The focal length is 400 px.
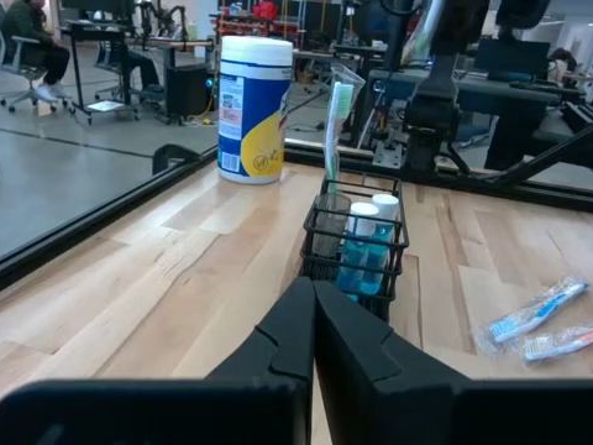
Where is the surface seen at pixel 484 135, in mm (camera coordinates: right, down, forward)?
(510, -236, 1112)

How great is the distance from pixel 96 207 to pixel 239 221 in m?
0.183

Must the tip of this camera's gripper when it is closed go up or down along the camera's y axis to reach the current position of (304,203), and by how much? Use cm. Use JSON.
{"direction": "up", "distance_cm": 5.0}

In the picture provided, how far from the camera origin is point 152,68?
391.1 cm

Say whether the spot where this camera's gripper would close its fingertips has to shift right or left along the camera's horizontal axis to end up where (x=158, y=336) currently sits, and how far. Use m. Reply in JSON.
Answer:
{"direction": "left", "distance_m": 0.123}

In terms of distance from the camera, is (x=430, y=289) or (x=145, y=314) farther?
(x=430, y=289)

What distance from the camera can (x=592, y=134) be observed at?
700mm

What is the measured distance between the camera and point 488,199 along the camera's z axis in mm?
727

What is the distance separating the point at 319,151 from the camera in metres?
0.827

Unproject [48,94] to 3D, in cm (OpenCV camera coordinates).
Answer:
(-233.7, -120.6, 363.2)

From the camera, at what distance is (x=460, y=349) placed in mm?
366

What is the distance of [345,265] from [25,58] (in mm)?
4163

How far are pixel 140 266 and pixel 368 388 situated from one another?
0.401 m

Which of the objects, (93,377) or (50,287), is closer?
(93,377)

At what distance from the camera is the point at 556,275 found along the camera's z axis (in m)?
0.507

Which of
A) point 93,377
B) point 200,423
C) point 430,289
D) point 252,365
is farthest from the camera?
point 430,289

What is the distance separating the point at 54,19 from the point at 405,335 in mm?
4325

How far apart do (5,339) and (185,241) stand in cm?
20.7

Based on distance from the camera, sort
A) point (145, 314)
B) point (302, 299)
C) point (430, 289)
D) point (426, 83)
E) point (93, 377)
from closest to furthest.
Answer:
point (302, 299) → point (93, 377) → point (145, 314) → point (430, 289) → point (426, 83)

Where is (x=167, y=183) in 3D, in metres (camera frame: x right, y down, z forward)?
(-0.201, -0.060, 0.612)

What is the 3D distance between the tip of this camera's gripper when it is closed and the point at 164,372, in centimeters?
24.3

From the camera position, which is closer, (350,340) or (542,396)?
(542,396)

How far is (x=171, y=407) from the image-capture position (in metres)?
0.034

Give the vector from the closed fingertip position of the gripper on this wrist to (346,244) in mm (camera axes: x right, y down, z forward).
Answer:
(39, -1, 244)

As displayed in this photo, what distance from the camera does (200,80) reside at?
12.296 feet

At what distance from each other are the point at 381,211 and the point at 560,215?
493mm

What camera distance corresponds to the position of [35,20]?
3.405 meters
